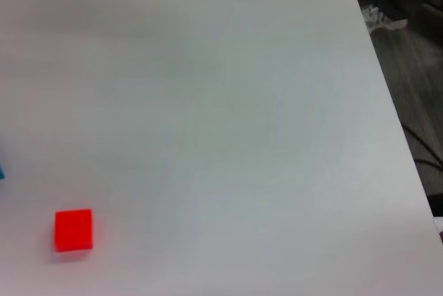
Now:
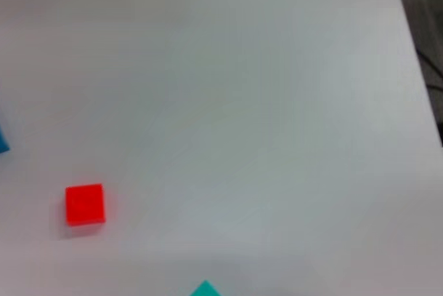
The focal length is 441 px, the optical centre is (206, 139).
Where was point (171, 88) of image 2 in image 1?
[162, 125]
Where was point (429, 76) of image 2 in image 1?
[418, 151]
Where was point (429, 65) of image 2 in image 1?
[417, 140]
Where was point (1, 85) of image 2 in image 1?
[2, 119]
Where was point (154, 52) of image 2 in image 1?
[147, 94]
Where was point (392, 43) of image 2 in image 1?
[368, 92]
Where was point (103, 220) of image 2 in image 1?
[91, 246]
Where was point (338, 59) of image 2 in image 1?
[319, 104]
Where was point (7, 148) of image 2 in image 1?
[2, 176]
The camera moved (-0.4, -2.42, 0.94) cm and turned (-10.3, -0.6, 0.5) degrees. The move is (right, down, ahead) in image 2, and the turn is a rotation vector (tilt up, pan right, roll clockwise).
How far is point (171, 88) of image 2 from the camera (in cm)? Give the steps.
In image 1: (162, 125)
Lens distortion: small
Without the rotation = (162, 125) rotated by (10.3, 0.6, -0.5) degrees = (165, 45)
Shift in y = 45 - 88 = -43 px
Pixels from centre = 45 - 139 = -94 px
Depth = (focal length * move down - pixels from centre * move ahead) / shift = (441 * (-2.42) - (-94) * 0.94) / (-43) = (-1067.22 - (-88.36)) / (-43) = -978.86 / (-43) = 22.8 cm
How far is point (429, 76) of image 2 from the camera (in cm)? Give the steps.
In image 1: (418, 151)
Lens distortion: small
Without the rotation = (418, 151) rotated by (10.3, 0.6, -0.5) degrees = (426, 69)
Shift in y = 69 - 76 = -7 px, too small to triangulate
Estimated depth ≈ 127.7 cm
